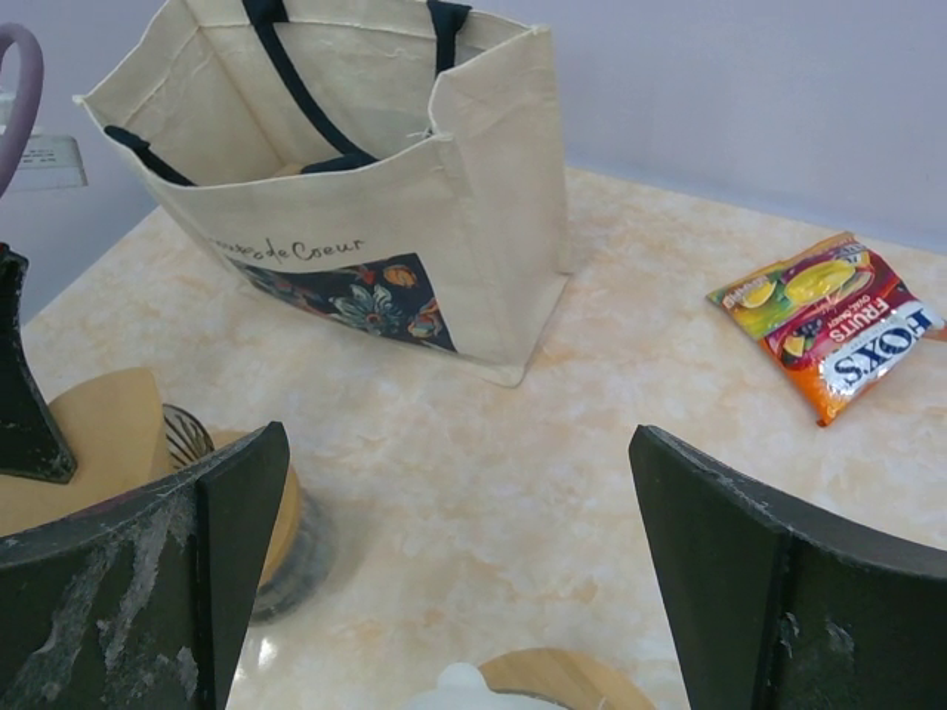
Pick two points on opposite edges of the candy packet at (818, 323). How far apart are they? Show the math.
True size ≈ 10.9 cm
Edge pixels: (776, 361), (887, 265)
Apparent size = sqrt((887 - 776)^2 + (361 - 265)^2) = 147 px
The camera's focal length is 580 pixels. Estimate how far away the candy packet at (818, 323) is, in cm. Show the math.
Depth = focal length * true size / apparent size = 580 * 10.9 / 147 = 43.0 cm
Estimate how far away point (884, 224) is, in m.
0.554
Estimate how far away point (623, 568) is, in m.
0.419
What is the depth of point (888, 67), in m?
0.454
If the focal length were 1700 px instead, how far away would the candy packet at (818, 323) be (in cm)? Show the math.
Depth = focal length * true size / apparent size = 1700 * 10.9 / 147 = 126.1 cm
